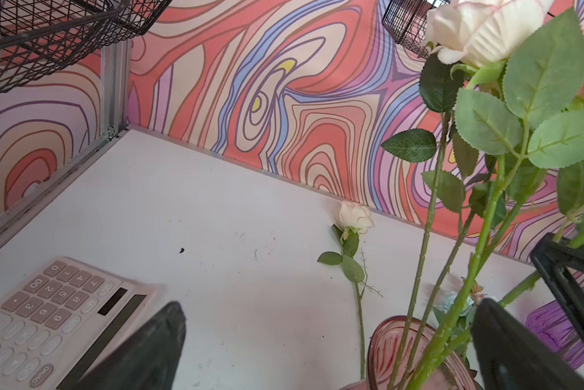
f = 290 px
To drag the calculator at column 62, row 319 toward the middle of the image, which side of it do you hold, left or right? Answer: right
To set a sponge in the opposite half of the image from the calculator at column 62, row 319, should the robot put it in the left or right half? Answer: right
